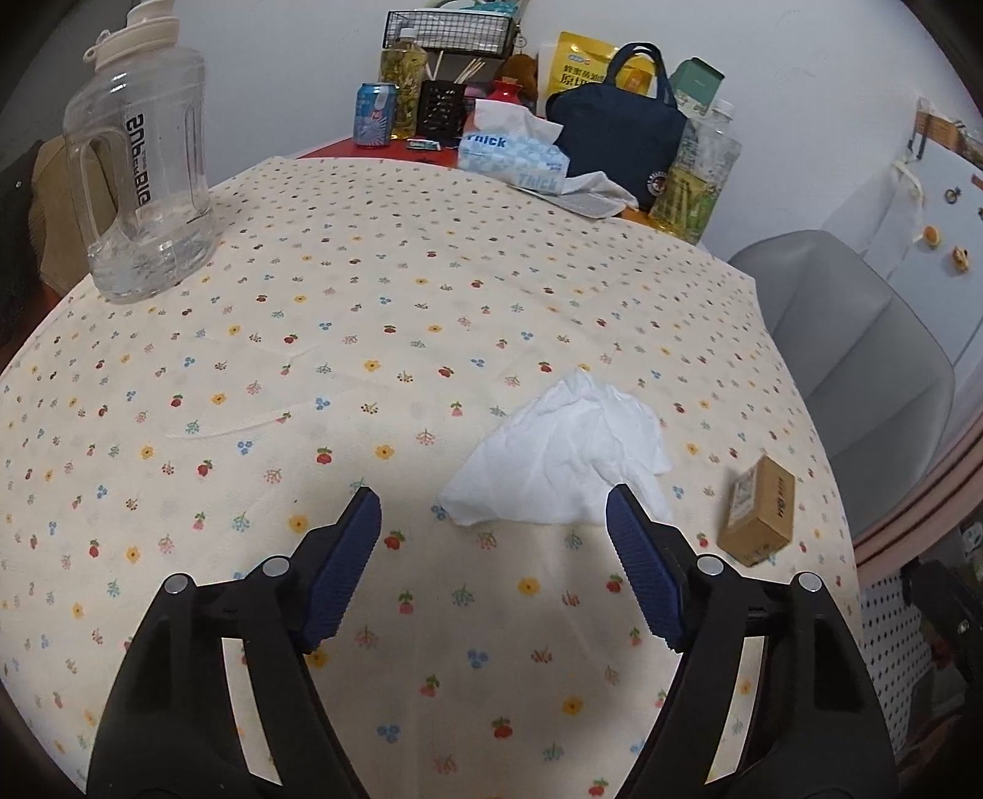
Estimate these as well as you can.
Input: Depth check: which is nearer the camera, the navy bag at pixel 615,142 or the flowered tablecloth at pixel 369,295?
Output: The flowered tablecloth.
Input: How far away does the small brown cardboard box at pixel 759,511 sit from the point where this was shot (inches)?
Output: Approximately 5.2 in.
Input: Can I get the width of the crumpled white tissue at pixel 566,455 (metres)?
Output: Approximately 0.061 m.
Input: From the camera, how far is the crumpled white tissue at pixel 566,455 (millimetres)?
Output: Approximately 152 mm.
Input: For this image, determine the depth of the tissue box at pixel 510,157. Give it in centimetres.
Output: Approximately 40.0 cm.
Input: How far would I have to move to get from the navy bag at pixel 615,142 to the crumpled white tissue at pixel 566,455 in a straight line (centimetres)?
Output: Approximately 52.3 cm.
